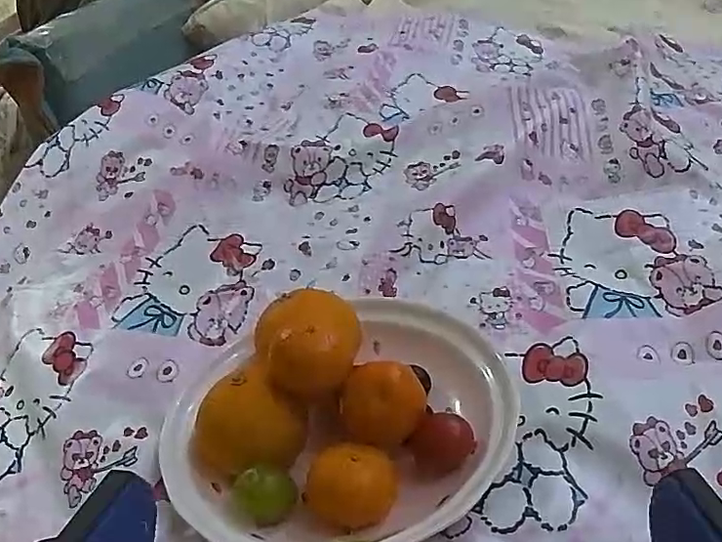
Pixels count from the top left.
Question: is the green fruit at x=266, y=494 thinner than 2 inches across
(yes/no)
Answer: yes

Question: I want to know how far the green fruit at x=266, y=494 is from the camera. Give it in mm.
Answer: Looking through the camera, the green fruit at x=266, y=494 is about 282 millimeters away.

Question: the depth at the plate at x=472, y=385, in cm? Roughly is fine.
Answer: Seen from the camera, the plate at x=472, y=385 lies at a depth of 34 centimeters.

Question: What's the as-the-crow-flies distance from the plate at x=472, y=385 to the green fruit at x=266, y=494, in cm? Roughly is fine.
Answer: The distance separating the plate at x=472, y=385 and the green fruit at x=266, y=494 is roughly 13 centimeters.

